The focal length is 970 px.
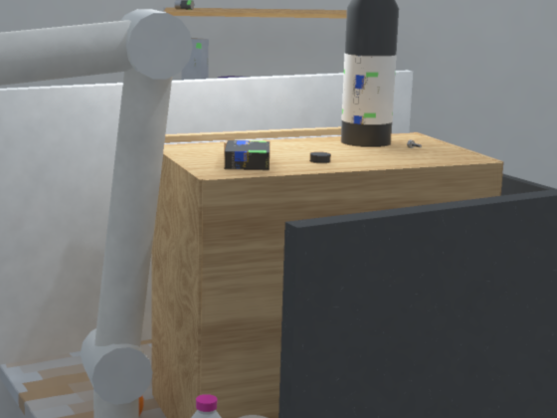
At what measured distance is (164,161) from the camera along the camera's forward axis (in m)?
1.579

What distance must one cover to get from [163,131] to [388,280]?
649 millimetres

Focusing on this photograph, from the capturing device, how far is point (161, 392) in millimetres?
1700

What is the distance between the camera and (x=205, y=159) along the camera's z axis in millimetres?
1546

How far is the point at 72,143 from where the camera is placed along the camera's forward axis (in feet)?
6.038

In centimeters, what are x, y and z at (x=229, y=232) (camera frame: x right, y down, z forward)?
(-7.3, 3.5, 143.8)

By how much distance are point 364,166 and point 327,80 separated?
0.607 metres

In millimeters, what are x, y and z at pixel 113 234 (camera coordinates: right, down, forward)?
(-245, 38, 1439)

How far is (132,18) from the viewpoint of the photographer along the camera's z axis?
138.5cm

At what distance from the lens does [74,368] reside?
1.865m

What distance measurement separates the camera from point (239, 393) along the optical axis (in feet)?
4.957

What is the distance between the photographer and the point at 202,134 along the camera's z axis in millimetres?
1834

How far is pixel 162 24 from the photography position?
1.358 metres

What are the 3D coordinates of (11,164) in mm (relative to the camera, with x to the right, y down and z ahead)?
(-497, -83, 1790)

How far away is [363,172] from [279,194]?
0.139 meters
